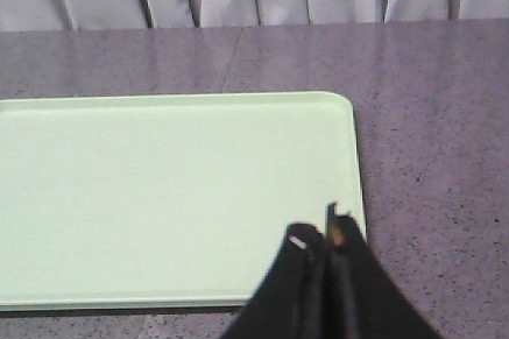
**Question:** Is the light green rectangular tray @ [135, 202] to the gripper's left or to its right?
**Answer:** Left

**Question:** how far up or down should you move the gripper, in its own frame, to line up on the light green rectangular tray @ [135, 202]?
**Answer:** 0.151 m down

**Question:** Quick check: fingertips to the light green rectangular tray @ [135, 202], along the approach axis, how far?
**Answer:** 0.287 m

